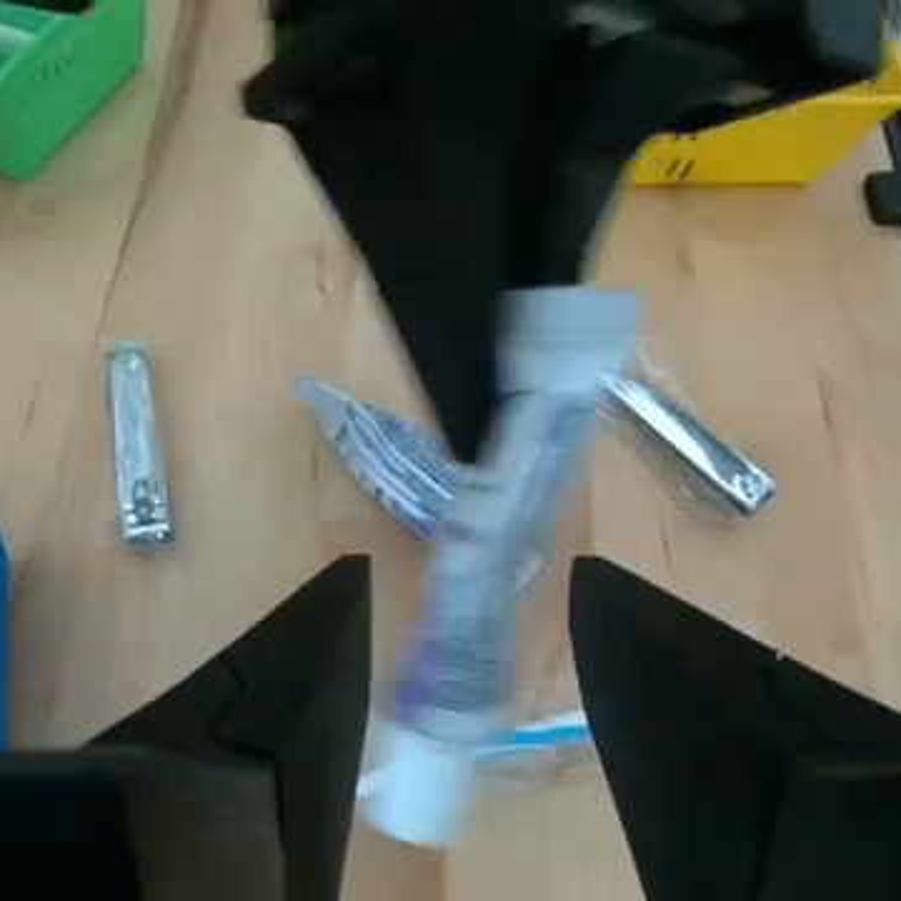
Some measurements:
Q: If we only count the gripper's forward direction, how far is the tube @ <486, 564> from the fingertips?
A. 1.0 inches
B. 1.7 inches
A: A
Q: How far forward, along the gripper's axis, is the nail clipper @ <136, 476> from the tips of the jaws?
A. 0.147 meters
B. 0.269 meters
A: A
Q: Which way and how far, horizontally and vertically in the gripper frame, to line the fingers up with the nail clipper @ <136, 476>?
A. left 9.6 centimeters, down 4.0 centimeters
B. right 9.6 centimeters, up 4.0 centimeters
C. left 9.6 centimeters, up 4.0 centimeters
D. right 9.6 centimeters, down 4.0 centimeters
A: A
